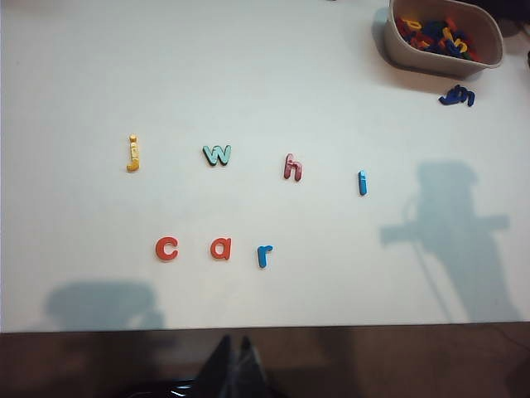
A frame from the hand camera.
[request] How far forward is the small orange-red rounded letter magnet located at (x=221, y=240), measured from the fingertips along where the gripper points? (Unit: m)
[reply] Around 0.276 m to go.
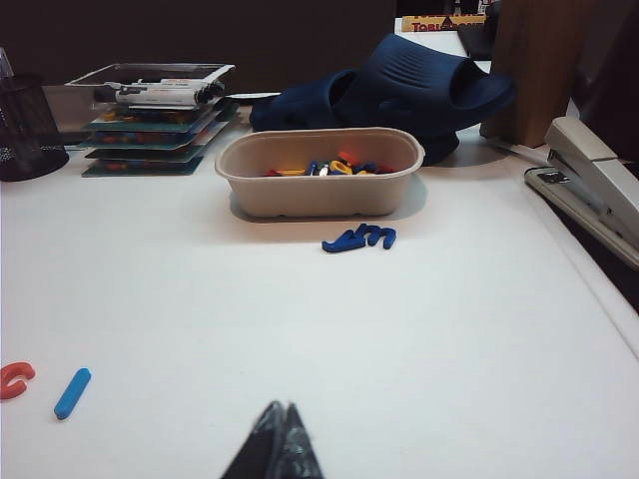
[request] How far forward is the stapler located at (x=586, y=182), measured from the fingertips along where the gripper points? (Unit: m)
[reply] Around 0.293 m to go.
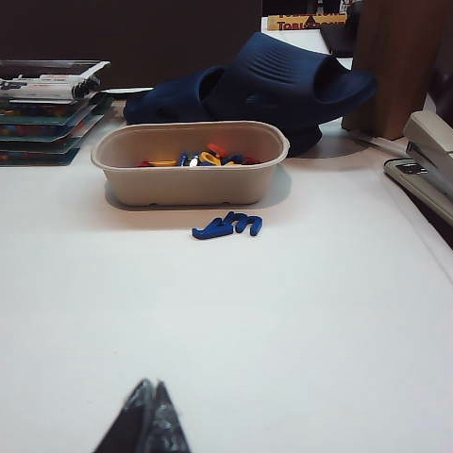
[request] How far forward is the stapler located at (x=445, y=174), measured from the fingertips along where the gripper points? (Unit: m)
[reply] Around 0.288 m to go.
